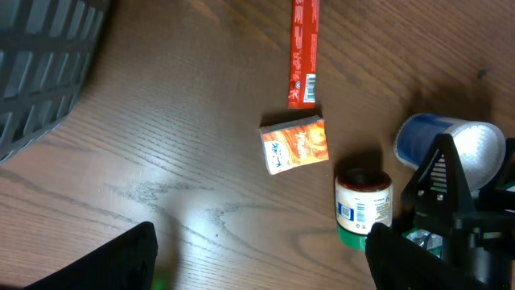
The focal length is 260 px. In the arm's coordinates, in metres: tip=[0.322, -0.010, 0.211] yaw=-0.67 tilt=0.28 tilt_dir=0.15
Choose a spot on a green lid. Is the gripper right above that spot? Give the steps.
Green lid: at (355, 240)
Spot straight below the gripper: (222, 126)
Gap right in the image: about 0.155 m
Gap up in the image: about -0.134 m
Image right, in the arm's axes = (cos(yaw), sin(yaw)) = (cos(-0.67), sin(-0.67)) = (0.784, -0.621)
Image up, in the arm's axes = (-sin(yaw), cos(yaw)) = (0.621, 0.784)
Move = gap right * image right + gap up * image up = 0.155 * (0.784, -0.621) + (-0.134) * (0.621, 0.784) = (0.038, -0.201) m
New position = tip + move = (0.322, -0.010) + (0.038, -0.201) = (0.360, -0.211) m
Length of the move = sqrt(0.038^2 + (-0.201)^2) = 0.205 m
Lined up (within 0.02 m)? 0.205 >= 0.02, so no
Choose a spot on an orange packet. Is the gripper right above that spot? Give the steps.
Orange packet: at (294, 141)
Spot straight below the gripper: (222, 126)
Gap right in the image: about 0.078 m
Gap up in the image: about -0.013 m
Image right, in the arm's axes = (cos(yaw), sin(yaw)) = (cos(-0.67), sin(-0.67)) = (0.784, -0.621)
Image up, in the arm's axes = (-sin(yaw), cos(yaw)) = (0.621, 0.784)
Move = gap right * image right + gap up * image up = 0.078 * (0.784, -0.621) + (-0.013) * (0.621, 0.784) = (0.053, -0.059) m
New position = tip + move = (0.322, -0.010) + (0.053, -0.059) = (0.375, -0.069) m
Length of the move = sqrt(0.053^2 + (-0.059)^2) = 0.079 m
Lined up (within 0.02 m)? 0.079 >= 0.02, so no
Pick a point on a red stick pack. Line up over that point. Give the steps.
Red stick pack: at (299, 27)
Spot straight below the gripper: (222, 126)
Gap right in the image: about 0.085 m
Gap up in the image: about 0.110 m
Image right, in the arm's axes = (cos(yaw), sin(yaw)) = (cos(-0.67), sin(-0.67)) = (0.784, -0.621)
Image up, in the arm's axes = (-sin(yaw), cos(yaw)) = (0.621, 0.784)
Move = gap right * image right + gap up * image up = 0.085 * (0.784, -0.621) + 0.110 * (0.621, 0.784) = (0.135, 0.033) m
New position = tip + move = (0.322, -0.010) + (0.135, 0.033) = (0.457, 0.023) m
Length of the move = sqrt(0.135^2 + 0.033^2) = 0.139 m
Lined up to begin with (within 0.02 m)? 0.139 >= 0.02, so no
